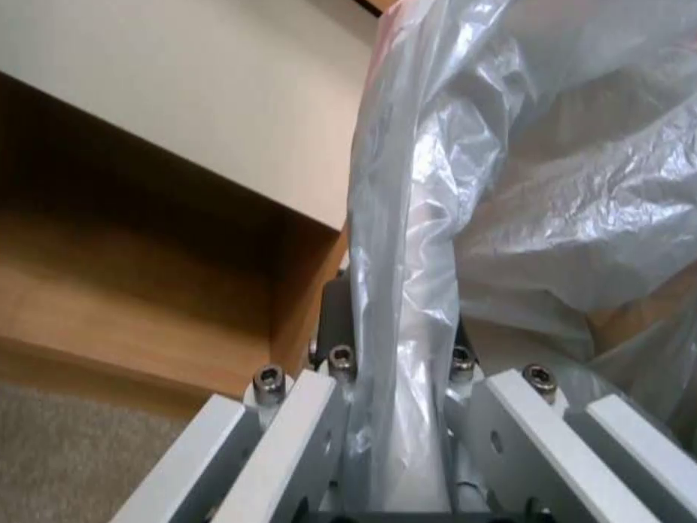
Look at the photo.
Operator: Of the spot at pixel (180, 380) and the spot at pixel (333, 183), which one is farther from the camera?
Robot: The spot at pixel (180, 380) is the more distant one.
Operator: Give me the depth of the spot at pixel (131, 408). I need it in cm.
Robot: Somewhere near 42.2 cm.
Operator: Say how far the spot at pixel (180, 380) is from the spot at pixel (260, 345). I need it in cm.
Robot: I get 11.7 cm.
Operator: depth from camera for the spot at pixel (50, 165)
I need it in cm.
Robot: It's about 51.4 cm away.
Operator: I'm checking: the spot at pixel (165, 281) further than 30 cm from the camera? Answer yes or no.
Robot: yes
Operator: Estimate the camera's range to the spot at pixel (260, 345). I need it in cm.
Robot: It's about 50.5 cm away.
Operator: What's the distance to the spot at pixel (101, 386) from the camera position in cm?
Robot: It's 39.8 cm away.
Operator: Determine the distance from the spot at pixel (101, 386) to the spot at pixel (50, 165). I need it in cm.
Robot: About 28.5 cm.
